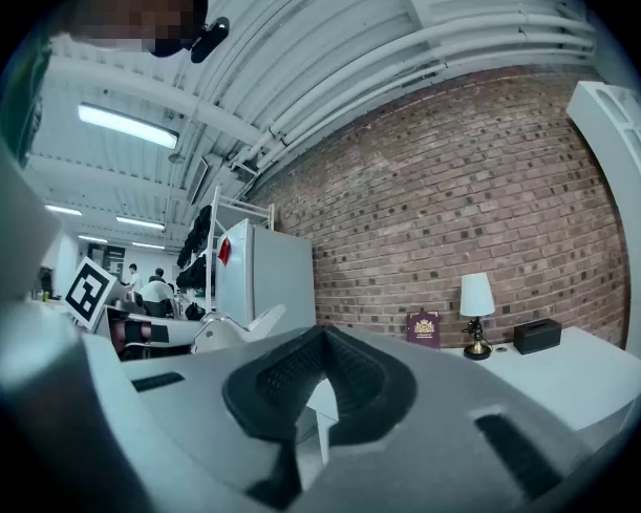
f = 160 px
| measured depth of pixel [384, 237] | 92.8 centimeters |
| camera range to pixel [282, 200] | 165.3 centimeters |
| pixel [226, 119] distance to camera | 116.9 centimeters |
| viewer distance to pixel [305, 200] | 141.1 centimeters |
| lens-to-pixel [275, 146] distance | 139.0 centimeters |
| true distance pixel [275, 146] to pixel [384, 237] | 141.5 centimeters |
